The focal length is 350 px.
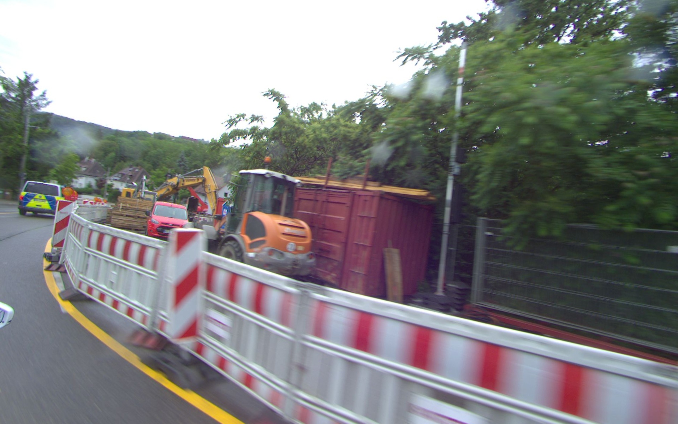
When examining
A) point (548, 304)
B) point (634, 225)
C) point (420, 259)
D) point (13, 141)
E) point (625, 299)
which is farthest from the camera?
point (13, 141)

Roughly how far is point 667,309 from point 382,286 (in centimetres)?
495

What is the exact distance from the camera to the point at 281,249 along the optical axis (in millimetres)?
7397

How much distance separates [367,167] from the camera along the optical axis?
868 cm

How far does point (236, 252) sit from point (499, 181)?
5.63 metres

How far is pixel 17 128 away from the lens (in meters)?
38.0

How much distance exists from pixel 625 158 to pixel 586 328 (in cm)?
294

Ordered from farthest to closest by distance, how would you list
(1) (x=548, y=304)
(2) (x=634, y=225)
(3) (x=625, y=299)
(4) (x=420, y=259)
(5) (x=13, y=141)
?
(5) (x=13, y=141), (4) (x=420, y=259), (1) (x=548, y=304), (3) (x=625, y=299), (2) (x=634, y=225)

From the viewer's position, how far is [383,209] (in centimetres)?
767

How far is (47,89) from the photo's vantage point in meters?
41.3

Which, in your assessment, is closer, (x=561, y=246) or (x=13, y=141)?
(x=561, y=246)

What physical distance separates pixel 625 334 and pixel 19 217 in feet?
76.5

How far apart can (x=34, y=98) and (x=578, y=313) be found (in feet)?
181

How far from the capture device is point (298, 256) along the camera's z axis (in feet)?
25.0

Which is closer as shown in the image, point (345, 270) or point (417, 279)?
point (345, 270)

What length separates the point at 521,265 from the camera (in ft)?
23.8

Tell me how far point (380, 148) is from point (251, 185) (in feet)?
10.5

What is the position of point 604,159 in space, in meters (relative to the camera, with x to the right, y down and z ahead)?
(4.64, -1.04, 6.13)

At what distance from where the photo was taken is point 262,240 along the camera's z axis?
741cm

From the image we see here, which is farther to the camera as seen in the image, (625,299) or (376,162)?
(376,162)

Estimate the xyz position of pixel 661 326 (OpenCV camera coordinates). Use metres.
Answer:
(5.77, 1.82, 6.26)

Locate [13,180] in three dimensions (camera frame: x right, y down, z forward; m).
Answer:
(-37.10, -4.45, 39.49)

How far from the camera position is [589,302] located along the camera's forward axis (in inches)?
251
